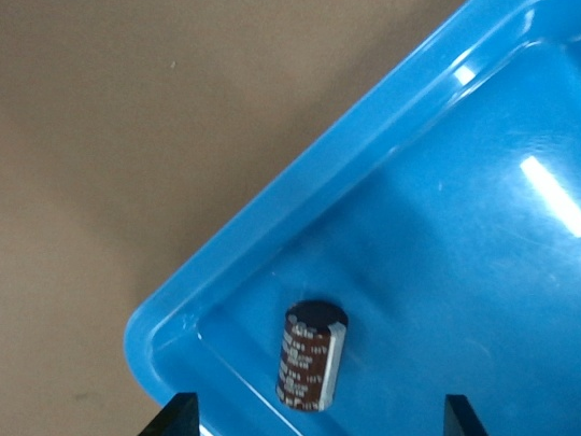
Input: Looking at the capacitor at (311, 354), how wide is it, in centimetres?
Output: I'd estimate 2.7 cm.
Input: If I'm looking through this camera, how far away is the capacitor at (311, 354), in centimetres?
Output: It's 18.6 cm away.
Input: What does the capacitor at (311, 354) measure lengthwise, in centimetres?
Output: 5.3 cm, roughly.
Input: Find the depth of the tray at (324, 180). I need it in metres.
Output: About 0.154 m from the camera.
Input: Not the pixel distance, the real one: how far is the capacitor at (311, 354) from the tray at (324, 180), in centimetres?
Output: roughly 7.9 cm
